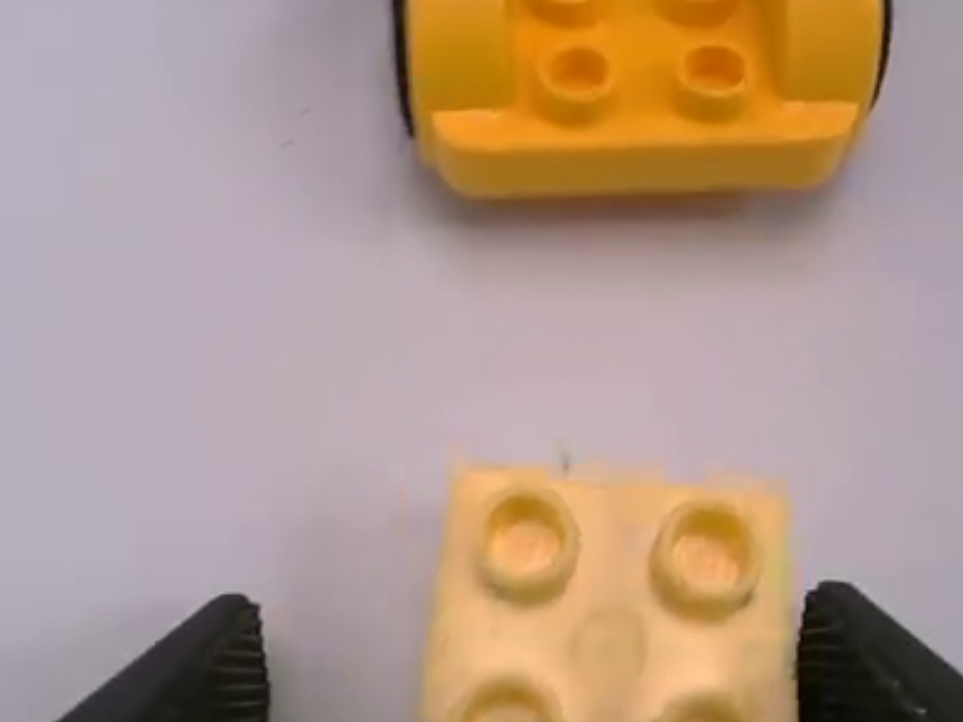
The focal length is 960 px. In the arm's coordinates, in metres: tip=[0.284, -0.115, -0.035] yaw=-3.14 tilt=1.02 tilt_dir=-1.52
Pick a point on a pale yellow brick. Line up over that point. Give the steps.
Pale yellow brick: at (608, 642)
Spot straight below the gripper: (534, 644)
Gap right in the image ≈ 0.007 m
Gap up in the image ≈ -0.003 m
Image right, in the arm's axes = (cos(yaw), sin(yaw)) = (cos(-3.14), sin(-3.14)) = (-1.000, -0.002)
Image up, in the arm's axes = (-sin(yaw), cos(yaw)) = (0.002, -1.000)
Move = gap right × image right + gap up × image up = 0.007 × (-1.000, -0.002) + (-0.003) × (0.002, -1.000) = (-0.007, 0.003) m
Goal = tip + move = (0.284, -0.115) + (-0.007, 0.003) = (0.277, -0.112) m
Length of the move = √((-0.007)² + 0.003²) = 0.008 m
Lined up already (within 0.02 m)? 0.008 < 0.02, so yes
